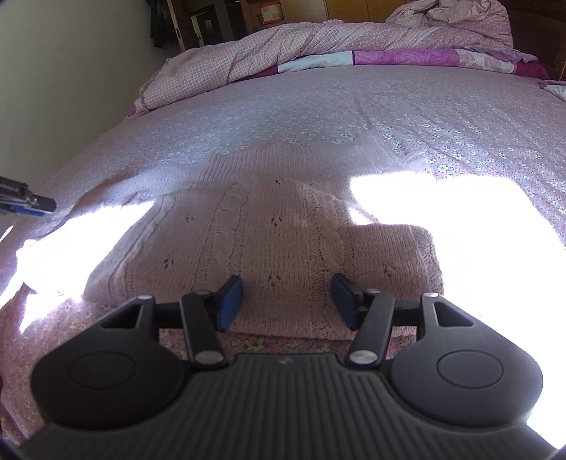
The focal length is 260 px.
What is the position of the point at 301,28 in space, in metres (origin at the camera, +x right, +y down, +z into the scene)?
(0.061, -0.776, 0.840)

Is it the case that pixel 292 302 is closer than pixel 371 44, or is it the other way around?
pixel 292 302

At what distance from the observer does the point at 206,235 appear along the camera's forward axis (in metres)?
0.18

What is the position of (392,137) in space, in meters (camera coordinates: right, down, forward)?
(0.136, -0.111, 0.308)

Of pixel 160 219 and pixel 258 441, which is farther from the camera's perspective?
pixel 160 219

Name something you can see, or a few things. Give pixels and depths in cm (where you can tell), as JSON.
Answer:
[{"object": "pale pink cable-knit sweater", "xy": [268, 226]}, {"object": "flowered bed sheet", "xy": [353, 105], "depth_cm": 43.0}]

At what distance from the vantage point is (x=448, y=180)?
22.1cm

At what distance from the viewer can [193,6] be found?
2.53 meters

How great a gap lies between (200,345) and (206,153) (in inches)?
14.33

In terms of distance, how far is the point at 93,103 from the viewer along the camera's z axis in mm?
1633

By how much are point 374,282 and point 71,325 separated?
24.3 cm

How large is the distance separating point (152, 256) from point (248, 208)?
0.260 feet

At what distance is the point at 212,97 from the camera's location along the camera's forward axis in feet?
2.50

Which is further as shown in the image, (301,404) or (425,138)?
(425,138)

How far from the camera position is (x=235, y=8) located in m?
2.53

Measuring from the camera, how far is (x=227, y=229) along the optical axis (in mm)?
181

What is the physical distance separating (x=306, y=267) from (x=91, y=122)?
239.0 cm

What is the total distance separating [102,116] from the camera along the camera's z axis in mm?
1769
